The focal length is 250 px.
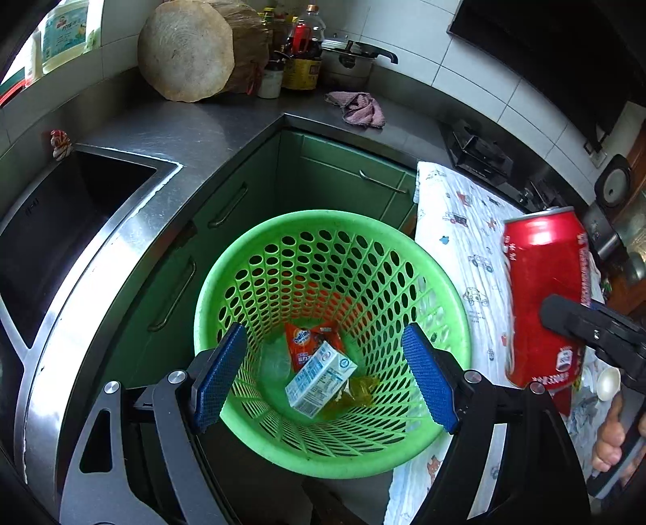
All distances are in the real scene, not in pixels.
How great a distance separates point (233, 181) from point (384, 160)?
350mm

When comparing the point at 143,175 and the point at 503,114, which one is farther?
the point at 503,114

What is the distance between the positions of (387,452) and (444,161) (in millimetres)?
625

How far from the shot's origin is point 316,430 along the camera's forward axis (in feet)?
0.895

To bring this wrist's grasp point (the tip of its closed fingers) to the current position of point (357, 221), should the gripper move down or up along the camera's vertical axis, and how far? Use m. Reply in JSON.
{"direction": "up", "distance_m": 0.081}

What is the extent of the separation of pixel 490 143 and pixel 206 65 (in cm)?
90.3

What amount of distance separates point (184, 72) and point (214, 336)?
611 millimetres

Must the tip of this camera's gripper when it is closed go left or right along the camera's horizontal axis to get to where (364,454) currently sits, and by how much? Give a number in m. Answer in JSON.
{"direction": "right", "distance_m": 0.032}

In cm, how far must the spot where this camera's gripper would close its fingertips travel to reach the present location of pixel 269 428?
12.7

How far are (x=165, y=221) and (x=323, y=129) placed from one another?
412mm

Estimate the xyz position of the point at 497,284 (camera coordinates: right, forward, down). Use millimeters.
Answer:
(254, 304, 35)

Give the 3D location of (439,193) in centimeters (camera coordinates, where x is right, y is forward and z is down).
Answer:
(20.7, 41.0, -12.3)

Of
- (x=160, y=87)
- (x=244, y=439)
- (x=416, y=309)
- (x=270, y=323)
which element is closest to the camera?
(x=244, y=439)

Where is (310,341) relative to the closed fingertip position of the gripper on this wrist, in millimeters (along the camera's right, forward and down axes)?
(-24, 260, 96)

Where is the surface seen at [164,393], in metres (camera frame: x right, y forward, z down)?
(-0.051, 0.059, 0.043)

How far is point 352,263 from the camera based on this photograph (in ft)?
1.090

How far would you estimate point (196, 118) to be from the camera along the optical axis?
423 mm

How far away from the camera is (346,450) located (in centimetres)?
17.6

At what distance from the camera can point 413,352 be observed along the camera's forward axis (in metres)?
0.103

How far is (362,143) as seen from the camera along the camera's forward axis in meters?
0.525

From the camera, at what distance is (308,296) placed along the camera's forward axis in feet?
1.273

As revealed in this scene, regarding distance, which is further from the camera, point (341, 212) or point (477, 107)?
point (477, 107)

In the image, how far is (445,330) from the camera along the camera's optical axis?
247 millimetres

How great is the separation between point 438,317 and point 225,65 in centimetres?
59.7

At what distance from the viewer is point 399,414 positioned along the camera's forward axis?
0.228 meters

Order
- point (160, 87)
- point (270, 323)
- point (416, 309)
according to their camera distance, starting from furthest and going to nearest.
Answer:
point (160, 87)
point (270, 323)
point (416, 309)

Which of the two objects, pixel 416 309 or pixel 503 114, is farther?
pixel 503 114
